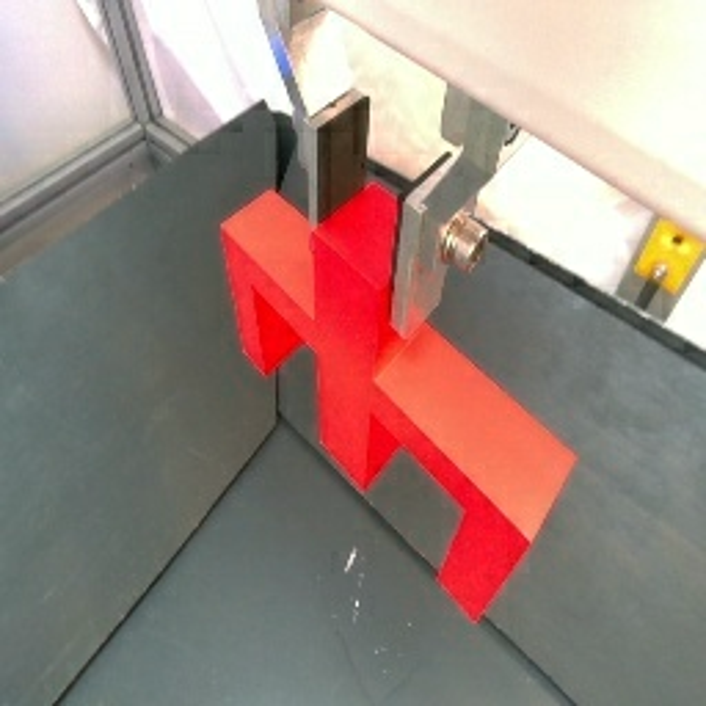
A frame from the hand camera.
How far do you reckon pixel (390, 150) is from pixel (456, 580), in cm? Leave out the unit. Answer: 26.8
What distance separates pixel (619, 539) from pixel (155, 307), in cm? Leave out the unit. Answer: 38.3
Need to know the nearer one: pixel (533, 150) or pixel (456, 459). Answer: pixel (456, 459)
How far away does pixel (431, 114) sit from the point where this was shot, in cm? Leave out the unit. Answer: 33.1
Give an estimate of the distance between pixel (533, 150) and pixel (431, 114). Give it in cm. Leave out the unit. Answer: 8.2
Has pixel (155, 307) got more than 80 centimetres of space between it and the camera? Answer: no
